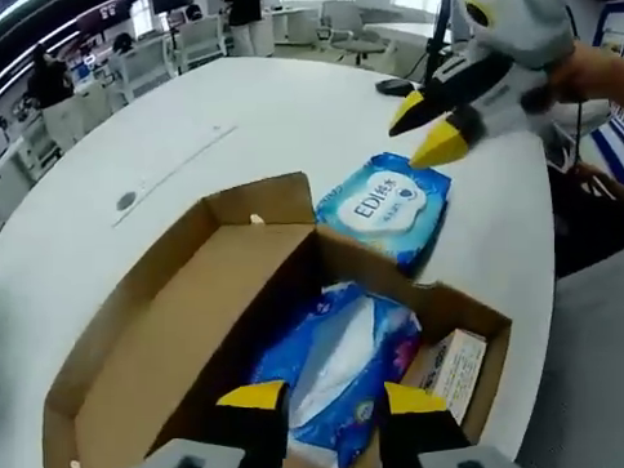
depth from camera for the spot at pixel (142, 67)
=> 165.8 centimetres.
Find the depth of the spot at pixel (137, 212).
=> The spot at pixel (137, 212) sits about 34.6 centimetres away.
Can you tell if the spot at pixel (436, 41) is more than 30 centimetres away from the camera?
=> yes
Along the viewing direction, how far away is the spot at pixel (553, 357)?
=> 19.3 centimetres, roughly.
